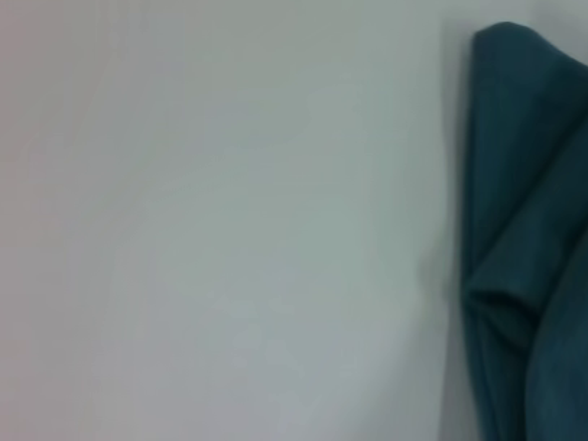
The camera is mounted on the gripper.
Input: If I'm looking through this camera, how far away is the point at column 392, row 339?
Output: 25 cm
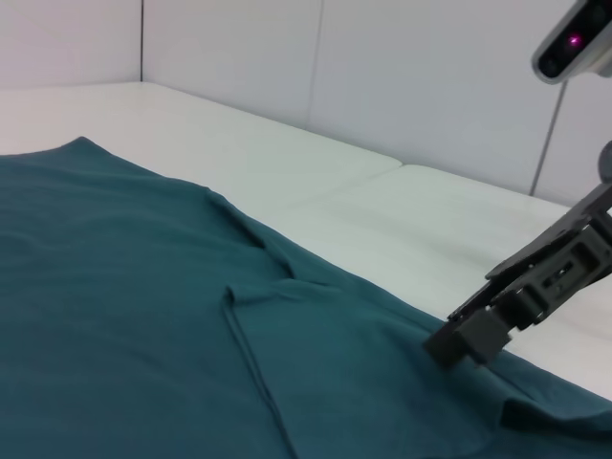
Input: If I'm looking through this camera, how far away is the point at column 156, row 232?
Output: 54 cm
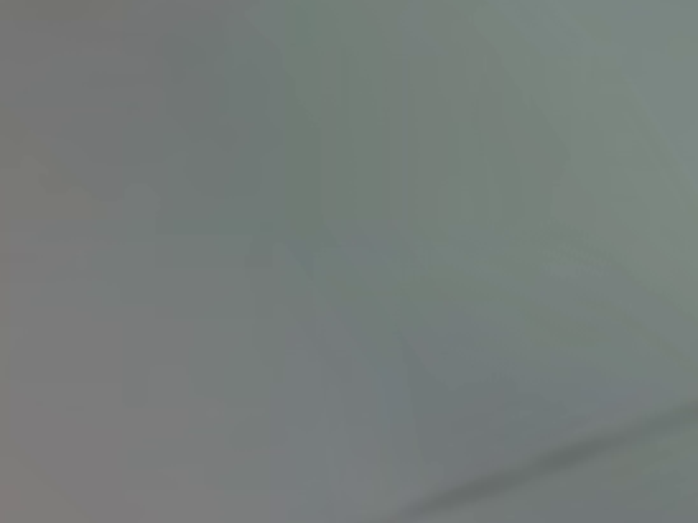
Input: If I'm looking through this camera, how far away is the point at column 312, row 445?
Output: 34 cm
